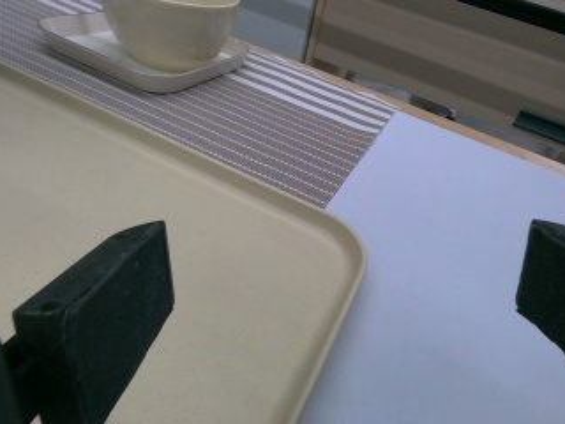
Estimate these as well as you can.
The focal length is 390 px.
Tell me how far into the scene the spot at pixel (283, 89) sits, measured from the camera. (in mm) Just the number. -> 385
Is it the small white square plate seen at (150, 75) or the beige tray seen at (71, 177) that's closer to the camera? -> beige tray
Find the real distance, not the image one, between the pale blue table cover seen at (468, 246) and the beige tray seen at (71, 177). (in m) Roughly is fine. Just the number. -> 0.24
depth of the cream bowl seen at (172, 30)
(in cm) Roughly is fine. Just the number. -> 32
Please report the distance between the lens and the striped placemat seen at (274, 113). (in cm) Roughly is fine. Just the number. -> 34
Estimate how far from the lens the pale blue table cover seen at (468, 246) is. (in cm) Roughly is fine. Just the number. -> 24
